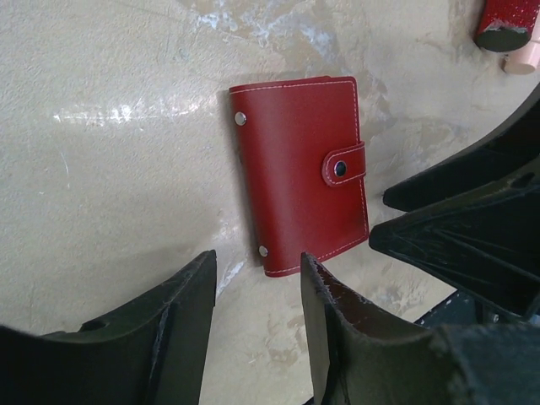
What are the components, in cm, of the vector that starts at the fingertips and ends at the pale pink tube? Use camera axes x right, y down, z forward. -> (23.3, -15.6, 14.8)
If the camera's axes are x right, y down, z forward, what are the coordinates of the red glittery microphone relative to the camera, in cm? -> (18.2, -14.3, 25.6)
Estimate the wallet's position minus the fingertip point, component-wise along the camera axes x right, y down, z forward, in cm. -> (2.3, -5.2, 3.1)
